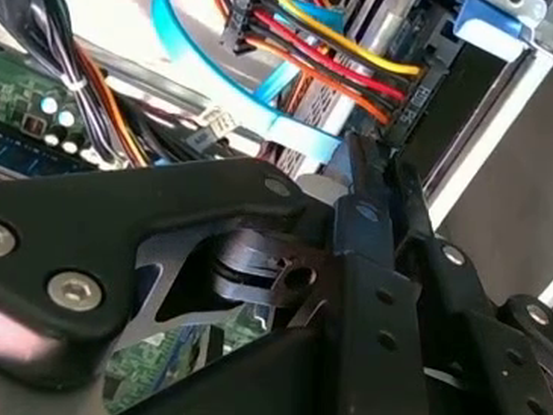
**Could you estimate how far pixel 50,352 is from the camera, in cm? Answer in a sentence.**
Pixel 50,352 lies at roughly 6.9 cm from the camera.

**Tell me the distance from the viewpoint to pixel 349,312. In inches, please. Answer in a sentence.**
In this image, the depth of pixel 349,312 is roughly 3.3 in.

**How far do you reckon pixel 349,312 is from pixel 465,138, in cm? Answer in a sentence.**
Pixel 349,312 and pixel 465,138 sit about 9.4 cm from each other.

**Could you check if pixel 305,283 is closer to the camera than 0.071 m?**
No

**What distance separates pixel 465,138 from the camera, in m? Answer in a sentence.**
Along the camera's viewing axis, pixel 465,138 is 0.162 m out.

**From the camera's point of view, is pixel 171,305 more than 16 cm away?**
No

